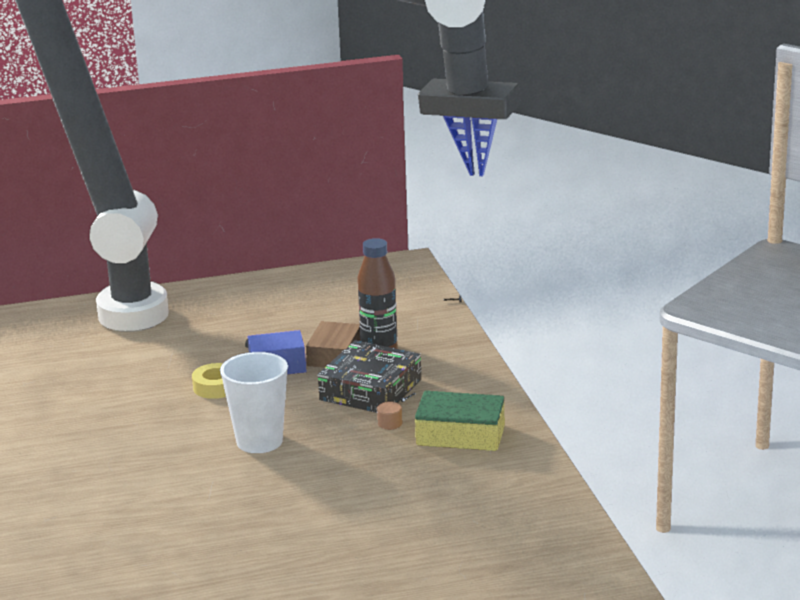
d(the cup at pixel [256, 399], the box at pixel [369, 376]) (m) = 0.18
the block at pixel [282, 347] to the spot at [98, 443] dist (m) = 0.27
3D dist the spot at [451, 555] to the spot at [278, 396] (m) = 0.30
viewer distance to the block at pixel [282, 347] (m) = 2.28
